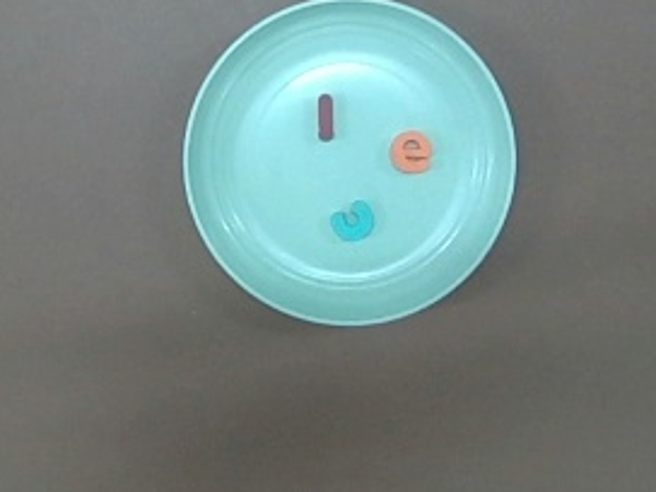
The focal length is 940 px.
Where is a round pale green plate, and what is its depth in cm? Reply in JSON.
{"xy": [399, 71], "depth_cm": 56.6}
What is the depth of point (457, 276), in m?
0.563
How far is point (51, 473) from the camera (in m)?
0.612
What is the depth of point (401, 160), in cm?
57.0
